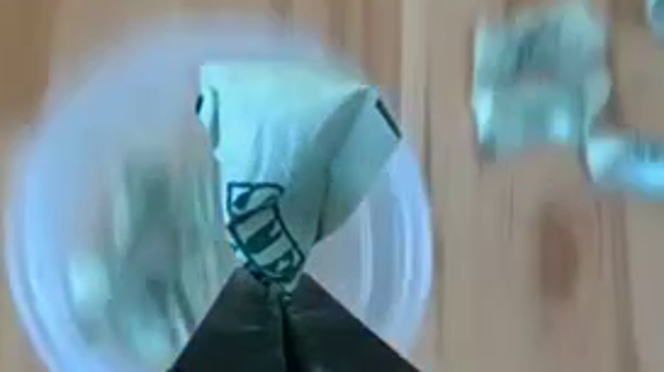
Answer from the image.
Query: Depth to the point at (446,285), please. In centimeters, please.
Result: Close to 30.2 centimeters.
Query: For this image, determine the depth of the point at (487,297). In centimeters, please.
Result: It's 30.6 centimeters away.
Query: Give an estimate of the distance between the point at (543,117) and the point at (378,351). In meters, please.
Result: Looks like 0.256 meters.
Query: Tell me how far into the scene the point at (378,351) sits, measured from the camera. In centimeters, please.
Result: About 8.4 centimeters from the camera.
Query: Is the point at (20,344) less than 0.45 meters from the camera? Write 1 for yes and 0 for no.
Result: 1
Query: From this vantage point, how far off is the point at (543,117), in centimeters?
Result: Looks like 32.5 centimeters.
